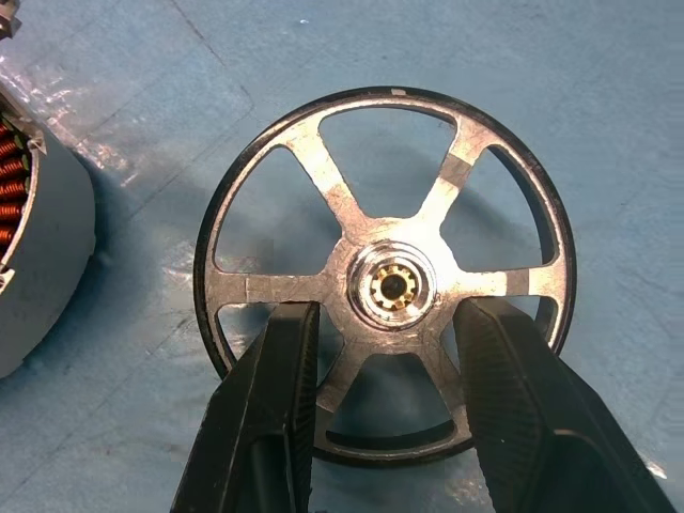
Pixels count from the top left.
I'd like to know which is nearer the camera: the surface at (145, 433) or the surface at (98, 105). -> the surface at (145, 433)
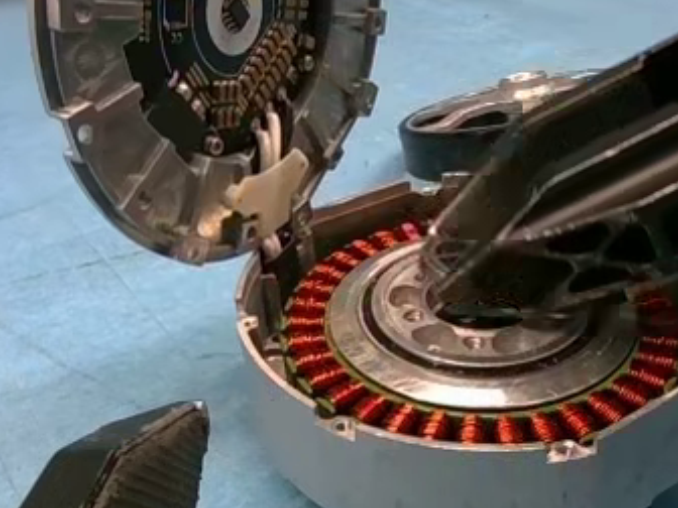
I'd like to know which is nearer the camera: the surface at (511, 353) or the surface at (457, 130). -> the surface at (511, 353)
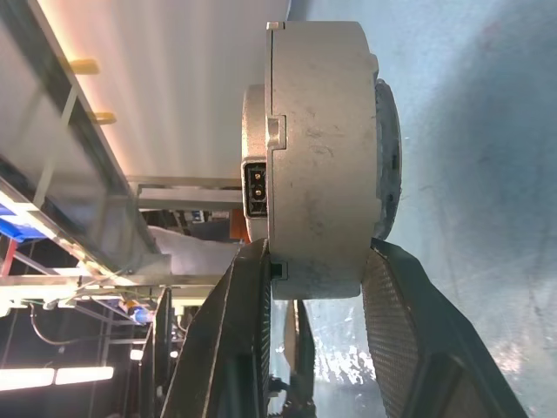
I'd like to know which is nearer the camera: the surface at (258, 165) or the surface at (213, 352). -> the surface at (213, 352)
